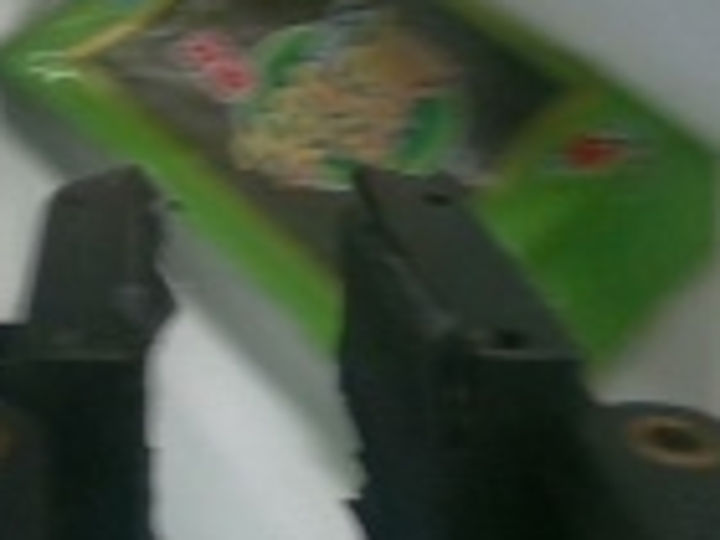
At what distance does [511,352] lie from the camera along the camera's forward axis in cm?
7.8

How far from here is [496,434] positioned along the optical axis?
0.078 m

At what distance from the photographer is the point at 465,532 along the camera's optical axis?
7.9 centimetres

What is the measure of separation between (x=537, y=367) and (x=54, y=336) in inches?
1.30

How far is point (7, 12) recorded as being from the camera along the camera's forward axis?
247 mm

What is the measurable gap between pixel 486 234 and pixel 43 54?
0.181 m

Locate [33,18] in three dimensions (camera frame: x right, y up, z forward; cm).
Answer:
(-7.8, 6.0, 25.5)

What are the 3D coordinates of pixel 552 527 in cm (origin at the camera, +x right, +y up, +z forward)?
(1.2, -1.7, 7.9)

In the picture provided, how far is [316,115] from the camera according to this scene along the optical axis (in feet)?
0.844

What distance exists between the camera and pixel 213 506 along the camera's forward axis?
0.737 feet

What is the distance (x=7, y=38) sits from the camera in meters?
0.250

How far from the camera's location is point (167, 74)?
0.255 metres

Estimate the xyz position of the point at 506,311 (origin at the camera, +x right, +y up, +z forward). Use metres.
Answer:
(0.010, -0.003, 0.084)

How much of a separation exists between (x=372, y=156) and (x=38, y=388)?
0.183m

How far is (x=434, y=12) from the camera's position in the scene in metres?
0.277
